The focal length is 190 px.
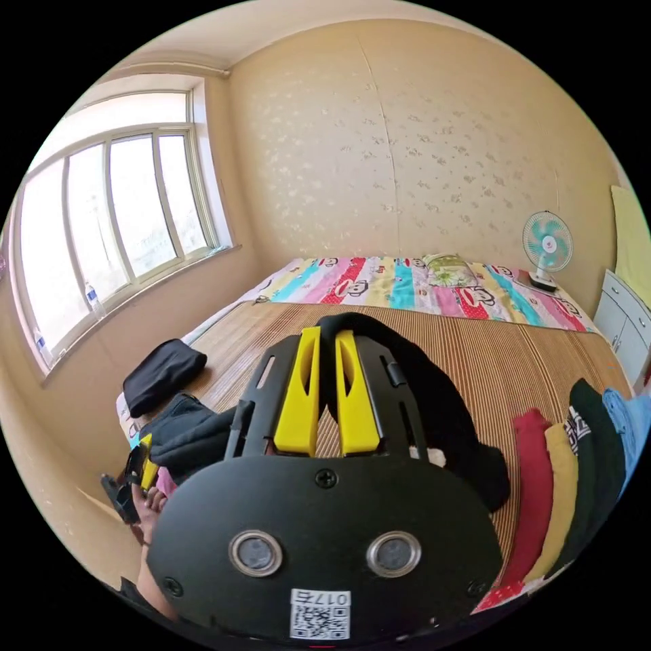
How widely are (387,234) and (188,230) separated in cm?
170.3

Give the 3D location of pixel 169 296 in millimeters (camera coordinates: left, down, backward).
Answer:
(1106, -253, -1054)

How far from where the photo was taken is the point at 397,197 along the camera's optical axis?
1.083 metres

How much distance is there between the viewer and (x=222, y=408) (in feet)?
1.583

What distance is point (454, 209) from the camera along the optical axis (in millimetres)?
966

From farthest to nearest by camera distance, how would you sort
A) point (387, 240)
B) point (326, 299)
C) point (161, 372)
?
1. point (387, 240)
2. point (326, 299)
3. point (161, 372)

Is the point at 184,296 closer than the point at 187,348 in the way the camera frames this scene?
No

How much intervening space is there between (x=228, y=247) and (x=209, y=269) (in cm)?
29.8

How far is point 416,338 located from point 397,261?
86.1 cm

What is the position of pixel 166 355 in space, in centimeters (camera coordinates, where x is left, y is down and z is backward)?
(65.1, 9.3, -60.9)

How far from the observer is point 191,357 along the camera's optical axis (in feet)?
1.930

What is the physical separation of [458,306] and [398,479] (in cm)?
91.8

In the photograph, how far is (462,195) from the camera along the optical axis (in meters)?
0.883

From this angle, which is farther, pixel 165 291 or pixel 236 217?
pixel 236 217

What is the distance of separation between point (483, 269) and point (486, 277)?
0.148 metres

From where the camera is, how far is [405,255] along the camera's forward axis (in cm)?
131.3

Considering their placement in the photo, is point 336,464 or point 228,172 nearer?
point 336,464

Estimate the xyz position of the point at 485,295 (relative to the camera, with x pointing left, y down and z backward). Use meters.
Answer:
(-0.807, -0.189, -0.755)

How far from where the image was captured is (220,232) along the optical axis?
1.470 metres

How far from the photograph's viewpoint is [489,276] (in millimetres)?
919

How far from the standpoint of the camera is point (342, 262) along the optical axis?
1.419m

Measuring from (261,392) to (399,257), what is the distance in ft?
4.996

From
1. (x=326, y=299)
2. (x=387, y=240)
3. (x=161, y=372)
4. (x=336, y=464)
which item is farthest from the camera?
(x=387, y=240)
